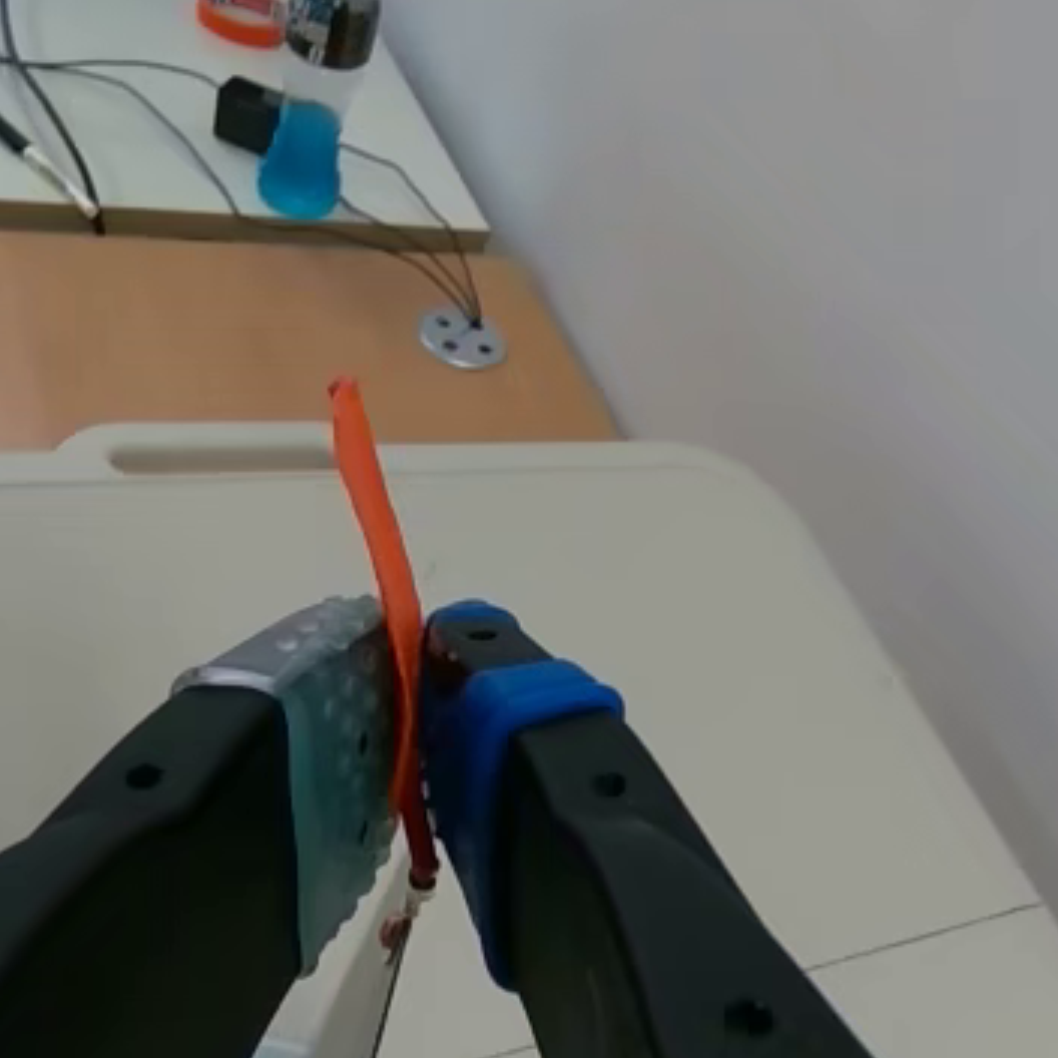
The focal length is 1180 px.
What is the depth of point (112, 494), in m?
0.455
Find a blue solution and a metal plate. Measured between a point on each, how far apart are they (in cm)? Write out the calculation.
Blue solution: at (299, 184), depth: about 97.1 cm
Metal plate: at (464, 344), depth: about 95.2 cm
Difference in the image plane: about 19.5 cm
Depth difference = 97.1 - 95.2 = 1.9 cm
Total distance = sqrt(difference in the image plane^2 + depth difference^2) = sqrt(19.5^2 + 1.9^2) = 19.6 cm
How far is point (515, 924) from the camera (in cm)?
10.2
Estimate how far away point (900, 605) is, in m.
0.713
